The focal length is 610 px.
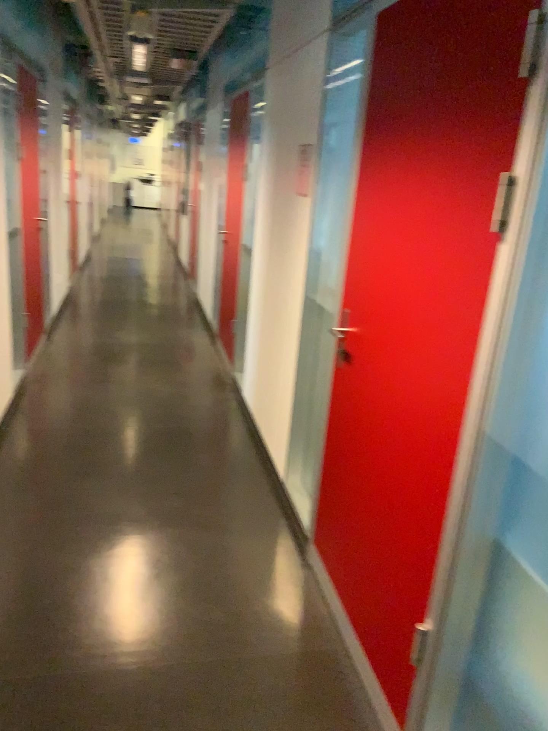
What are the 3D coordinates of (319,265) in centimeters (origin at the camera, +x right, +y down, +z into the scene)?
(20, -39, 258)

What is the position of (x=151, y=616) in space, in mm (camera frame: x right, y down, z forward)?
(-440, 937, 2195)

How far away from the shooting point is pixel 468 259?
1.43 meters

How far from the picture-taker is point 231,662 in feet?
6.64

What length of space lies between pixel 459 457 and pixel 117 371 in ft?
11.9

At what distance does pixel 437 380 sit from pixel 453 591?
20.8 inches

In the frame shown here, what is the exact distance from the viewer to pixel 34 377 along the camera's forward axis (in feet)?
14.3

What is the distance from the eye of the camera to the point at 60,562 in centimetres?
244

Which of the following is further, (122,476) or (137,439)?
(137,439)

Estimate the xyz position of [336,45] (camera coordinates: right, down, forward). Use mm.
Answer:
(264, -1289, 2512)

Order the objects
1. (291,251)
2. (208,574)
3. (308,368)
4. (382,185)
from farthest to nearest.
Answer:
(291,251)
(308,368)
(208,574)
(382,185)

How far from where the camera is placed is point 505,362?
1.34 metres

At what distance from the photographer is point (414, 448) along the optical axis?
1.69 metres

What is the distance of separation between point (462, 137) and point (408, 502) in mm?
978

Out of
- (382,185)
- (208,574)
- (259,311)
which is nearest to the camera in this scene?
(382,185)

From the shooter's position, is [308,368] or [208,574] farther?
[308,368]

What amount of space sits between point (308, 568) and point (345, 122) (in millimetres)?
1817

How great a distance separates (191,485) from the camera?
3135mm

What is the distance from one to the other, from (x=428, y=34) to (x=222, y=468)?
2377 millimetres

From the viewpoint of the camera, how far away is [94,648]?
203cm

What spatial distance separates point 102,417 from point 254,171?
1.77m

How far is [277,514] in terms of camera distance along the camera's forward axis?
294cm
